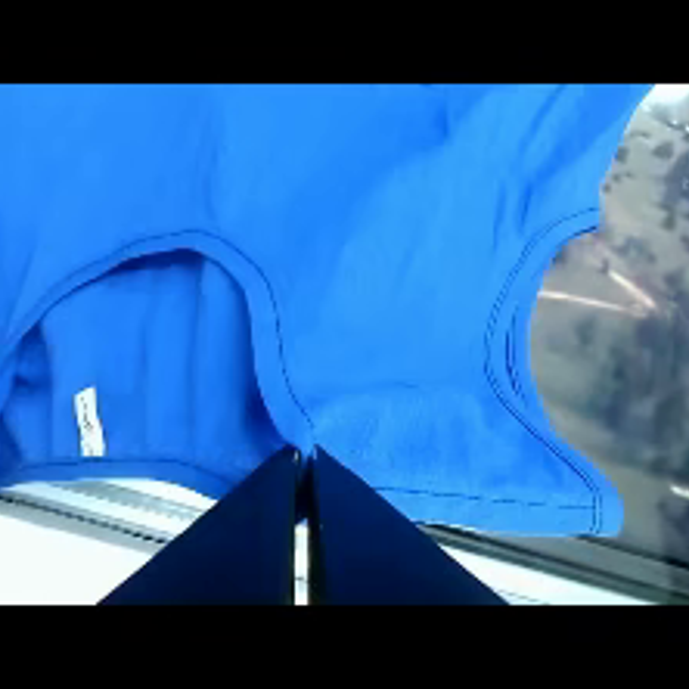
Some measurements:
In this image, the depth of point (557, 311) is roughly 0.373 m.
From the viewpoint of this photo, point (560, 544) is 0.388 m away.
From the lens, point (553, 373) is about 0.377 m away.
Looking through the camera, point (687, 277) is about 0.373 m away.
Point (634, 516) sits 0.391 m from the camera.
From where the picture was taken, point (100, 585) is about 0.375 m away.
